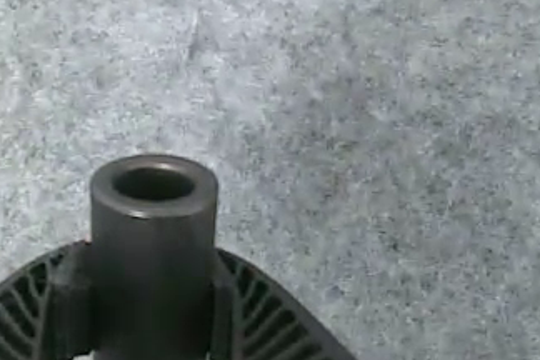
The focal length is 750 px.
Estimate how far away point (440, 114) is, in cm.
21.8
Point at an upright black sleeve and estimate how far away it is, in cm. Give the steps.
Pixel: (154, 275)
Edges: (87, 276), (211, 285)
Apparent size = sqrt((211 - 87)^2 + (285 - 276)^2) = 124 px
Physical size ≈ 2.0 cm
Depth = focal length * physical size / apparent size = 750 * 2.0 / 124 = 12.1 cm
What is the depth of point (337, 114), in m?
0.222
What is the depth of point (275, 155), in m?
0.220
